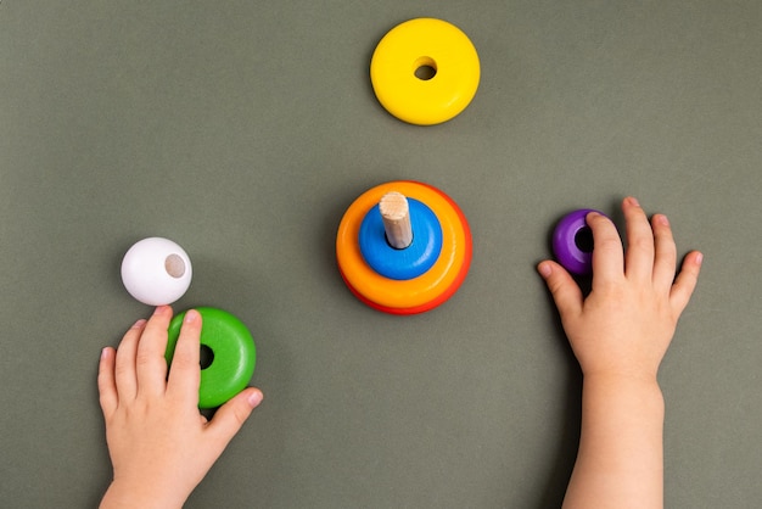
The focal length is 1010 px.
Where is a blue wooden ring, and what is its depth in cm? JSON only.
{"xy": [410, 253], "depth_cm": 58.2}
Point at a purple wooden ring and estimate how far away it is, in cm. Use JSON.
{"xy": [575, 242], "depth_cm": 62.9}
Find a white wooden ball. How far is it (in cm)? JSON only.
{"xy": [156, 272], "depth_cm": 60.9}
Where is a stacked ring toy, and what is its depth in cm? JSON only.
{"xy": [410, 263], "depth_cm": 58.3}
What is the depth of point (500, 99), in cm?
65.5
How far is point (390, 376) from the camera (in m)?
0.632
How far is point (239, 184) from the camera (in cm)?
65.4
